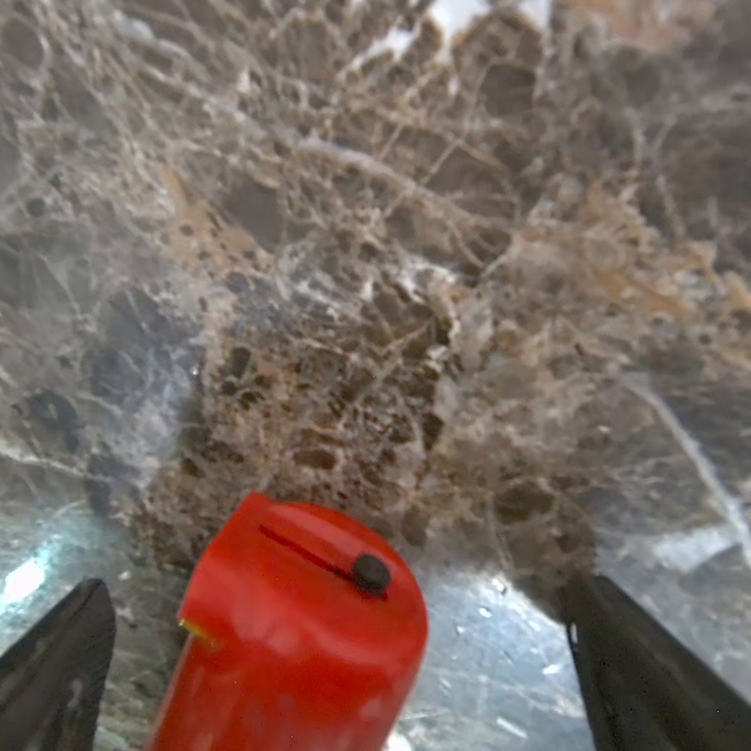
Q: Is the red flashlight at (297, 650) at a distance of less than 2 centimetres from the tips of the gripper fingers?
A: no
